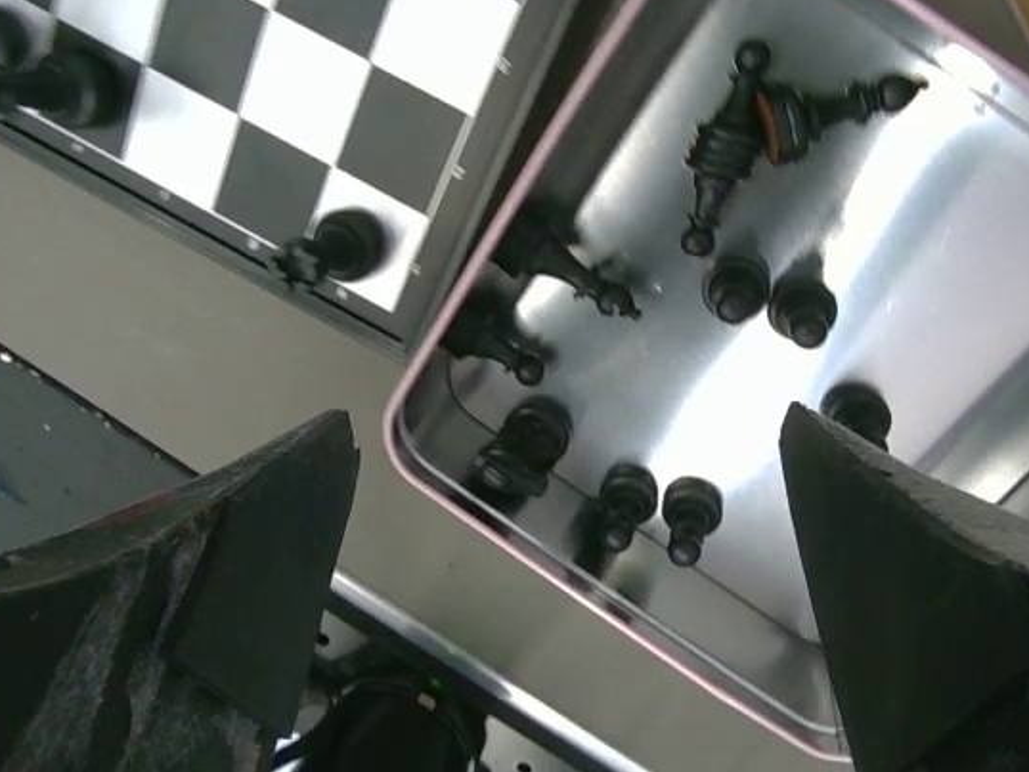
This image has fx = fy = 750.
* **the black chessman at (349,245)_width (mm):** 19
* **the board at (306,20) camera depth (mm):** 229
